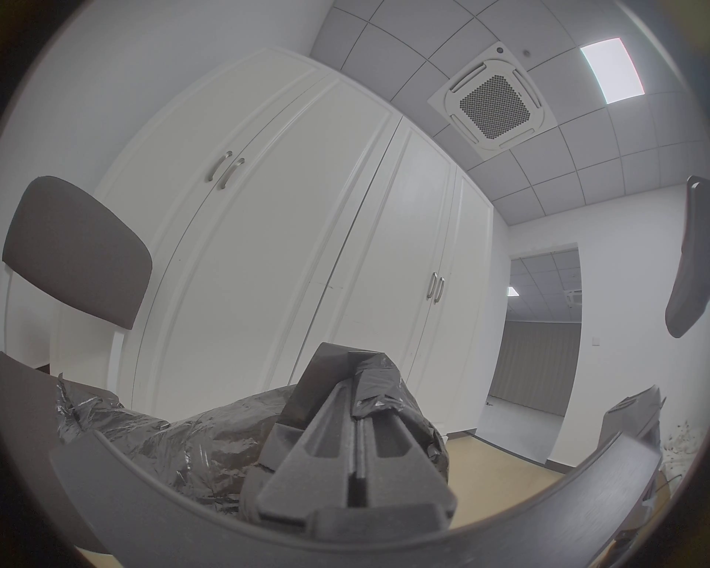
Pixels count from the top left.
Tell me the distance from the viewpoint to the spot at (468, 444).
146.9 centimeters
Estimate the distance from the camera to the spot at (186, 371).
35.2 centimeters
Depth of the spot at (495, 286) from the viewer?
194.8 centimeters
Compare the spot at (325, 219) with the spot at (405, 134): which one is closer to the camera?
the spot at (325, 219)
What is the depth value of the spot at (392, 295)?
62.1 centimeters
So how far is the spot at (336, 250) from the spot at (495, 286)?
222.0 centimeters
